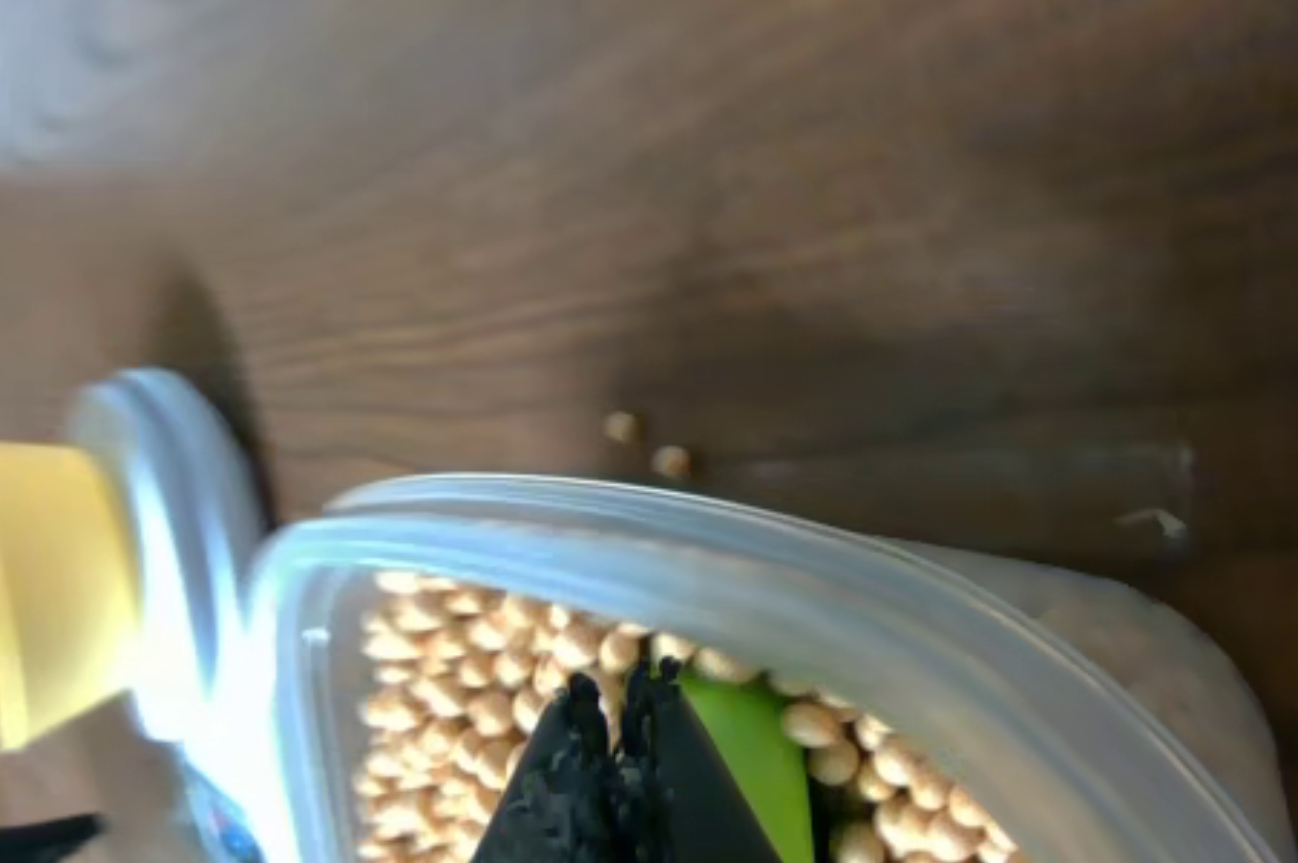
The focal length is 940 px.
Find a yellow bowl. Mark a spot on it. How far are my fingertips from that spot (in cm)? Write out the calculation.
Where the fingertips would meet: at (588, 775), depth: about 9.5 cm
Yellow bowl: at (33, 539), depth: about 31.4 cm
Forward = object depth - fingertip depth = 31.4 - 9.5 = 21.9 cm
Right of the fingertips: about -18.8 cm
Down from the fingertips: about 0.1 cm
Straight-line distance = sqrt(forward^2 + right^2 + down^2) = sqrt(21.9^2 + (-18.8)^2 + 0.1^2) = 28.9 cm
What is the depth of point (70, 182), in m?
0.470
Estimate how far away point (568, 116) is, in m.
0.195
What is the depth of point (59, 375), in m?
0.537
